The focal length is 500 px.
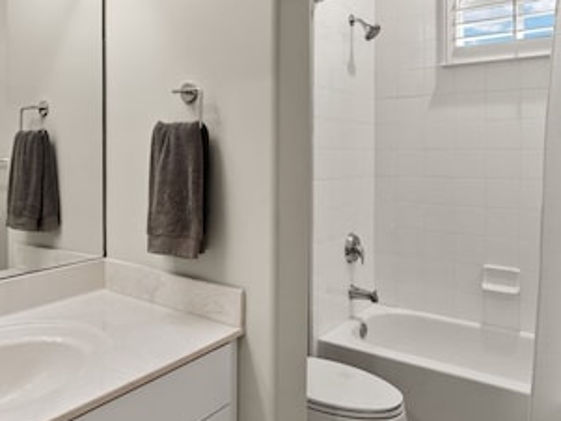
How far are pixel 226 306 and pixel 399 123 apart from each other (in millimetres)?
1909

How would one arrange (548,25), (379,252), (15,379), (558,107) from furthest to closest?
(379,252), (548,25), (558,107), (15,379)

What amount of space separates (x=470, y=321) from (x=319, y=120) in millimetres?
1323

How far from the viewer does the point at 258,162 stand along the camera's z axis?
1.30 metres

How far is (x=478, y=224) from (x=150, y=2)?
2082 mm

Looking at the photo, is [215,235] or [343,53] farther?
[343,53]

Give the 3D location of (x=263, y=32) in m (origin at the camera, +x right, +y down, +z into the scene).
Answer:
(-0.05, -0.46, 1.24)

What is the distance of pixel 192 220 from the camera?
1325mm

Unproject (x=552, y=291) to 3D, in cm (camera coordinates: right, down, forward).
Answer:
(95, 27, 201)

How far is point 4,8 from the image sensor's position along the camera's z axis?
49.9 inches

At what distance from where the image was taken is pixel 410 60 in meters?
2.85

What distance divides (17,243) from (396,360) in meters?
1.69

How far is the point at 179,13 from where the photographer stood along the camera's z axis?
1.37 meters

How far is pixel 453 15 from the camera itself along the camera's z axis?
108 inches

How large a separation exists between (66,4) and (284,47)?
742mm

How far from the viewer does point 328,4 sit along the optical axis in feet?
8.21

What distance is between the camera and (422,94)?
2.85 meters

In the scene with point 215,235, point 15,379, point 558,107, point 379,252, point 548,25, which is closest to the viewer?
point 15,379

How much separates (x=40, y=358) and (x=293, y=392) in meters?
0.67

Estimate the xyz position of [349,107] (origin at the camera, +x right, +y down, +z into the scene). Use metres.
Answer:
(0.35, -0.56, 2.70)

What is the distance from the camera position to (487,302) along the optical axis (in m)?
2.81

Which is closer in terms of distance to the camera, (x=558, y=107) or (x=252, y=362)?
(x=252, y=362)
